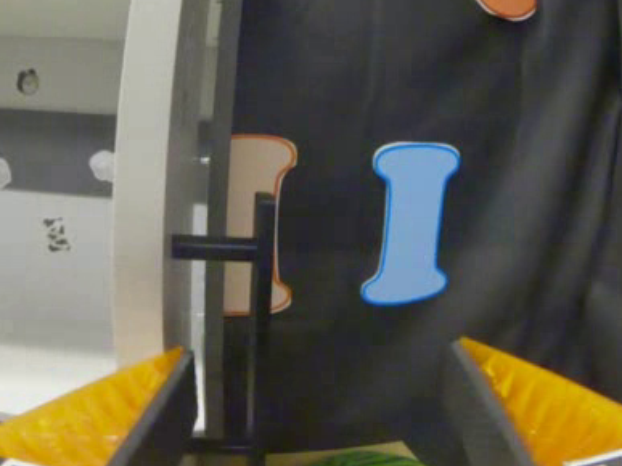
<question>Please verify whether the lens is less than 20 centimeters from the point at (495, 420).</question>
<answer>Yes.</answer>
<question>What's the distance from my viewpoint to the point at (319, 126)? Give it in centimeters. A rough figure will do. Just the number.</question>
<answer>80</answer>
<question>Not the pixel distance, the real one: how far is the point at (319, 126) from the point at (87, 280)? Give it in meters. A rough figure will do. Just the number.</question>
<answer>0.45</answer>
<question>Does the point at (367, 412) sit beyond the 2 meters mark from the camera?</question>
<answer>No.</answer>
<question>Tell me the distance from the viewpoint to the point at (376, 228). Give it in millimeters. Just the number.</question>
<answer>880</answer>
